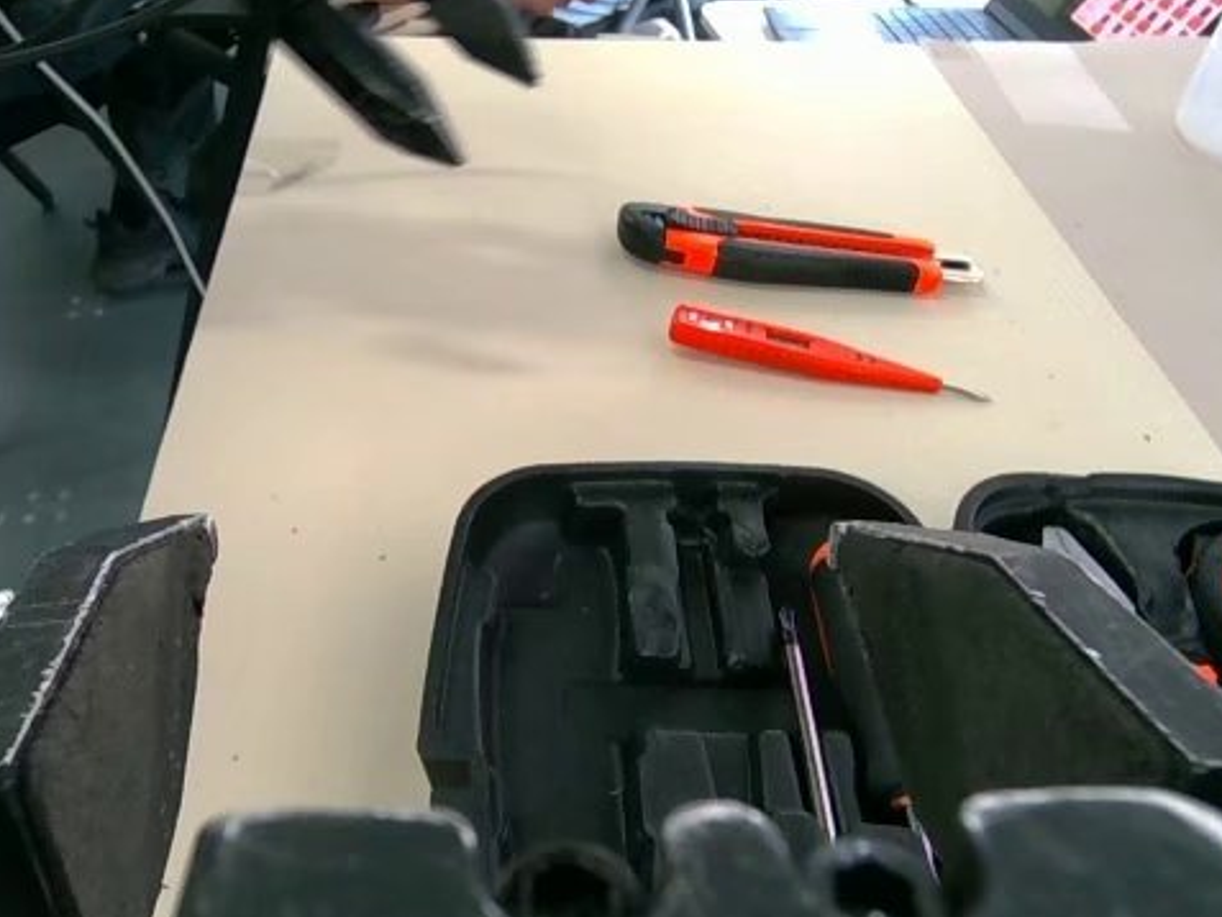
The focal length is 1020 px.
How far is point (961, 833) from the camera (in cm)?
5.3
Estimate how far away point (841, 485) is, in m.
0.306
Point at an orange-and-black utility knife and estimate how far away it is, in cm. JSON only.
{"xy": [731, 244], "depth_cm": 42.7}
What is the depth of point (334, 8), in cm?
36.7
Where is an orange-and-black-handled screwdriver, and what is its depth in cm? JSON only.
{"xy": [741, 339], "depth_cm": 38.7}
